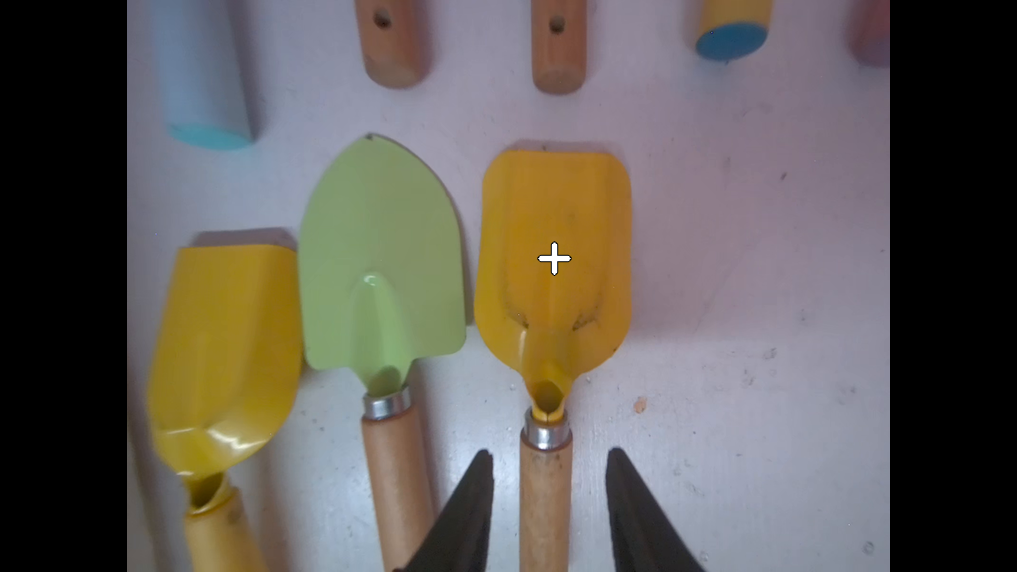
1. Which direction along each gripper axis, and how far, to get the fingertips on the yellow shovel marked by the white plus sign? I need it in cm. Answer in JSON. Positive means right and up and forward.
{"right_cm": 0.1, "up_cm": 4.0, "forward_cm": 5.5}
